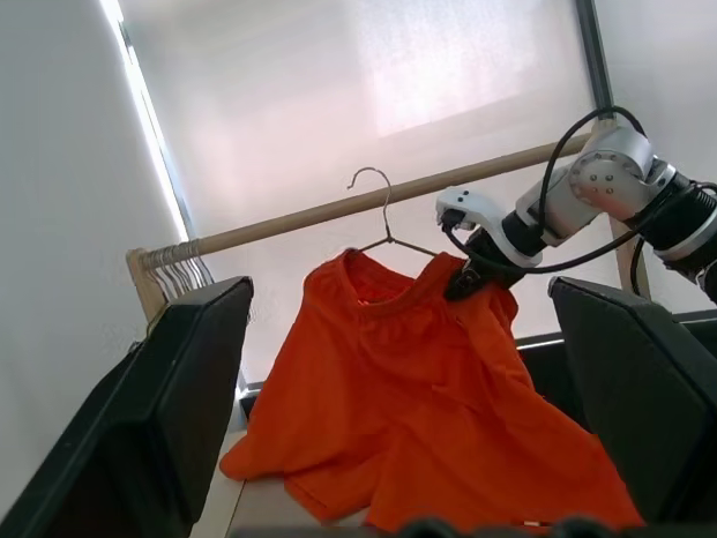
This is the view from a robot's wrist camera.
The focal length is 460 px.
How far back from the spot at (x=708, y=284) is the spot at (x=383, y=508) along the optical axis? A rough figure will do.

That's about 11 centimetres.

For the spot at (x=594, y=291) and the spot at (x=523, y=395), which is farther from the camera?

It's the spot at (x=523, y=395).

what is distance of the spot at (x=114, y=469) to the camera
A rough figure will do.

Maybe 6 centimetres.

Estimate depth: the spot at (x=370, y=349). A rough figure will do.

Depth: 55 centimetres.

